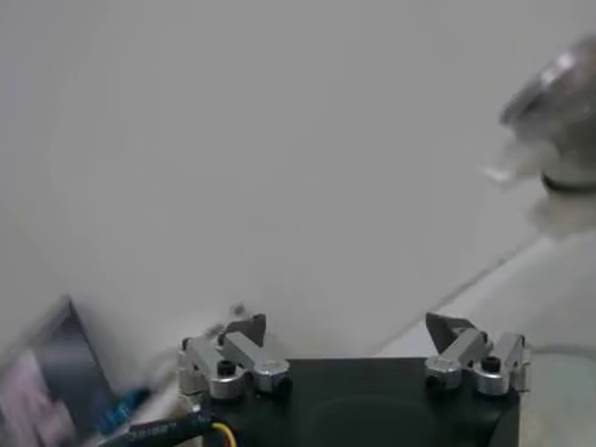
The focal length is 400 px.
Along the viewing direction, how far away is the spot at pixel x=305, y=39? (Unit: cm) Format: JSON
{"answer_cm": 64}
Pick the farther one: the spot at pixel x=373, y=128 or the spot at pixel x=75, y=116. Format: JSON
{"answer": "spot at pixel x=75, y=116"}
From the camera, how far is the spot at pixel x=223, y=146? (Unit: cm) Format: JSON
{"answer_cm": 71}
Say the depth of the spot at pixel x=486, y=284. (Unit: cm) Format: JSON
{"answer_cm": 60}
does the spot at pixel x=446, y=39 sit further than 110 centimetres away from the lens
Format: JSON
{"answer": false}
What depth does the camera see the spot at pixel x=353, y=145 at? (Unit: cm) Format: JSON
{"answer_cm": 65}
Estimate, in the real 3D scene, the distance from the spot at pixel x=223, y=146 to the spot at pixel x=373, y=128. (Unit: cm) Format: JSON
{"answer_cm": 26}
Estimate the distance that separates the spot at pixel x=446, y=39 and the spot at pixel x=486, y=284. (Unit: cm) Format: JSON
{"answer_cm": 38}
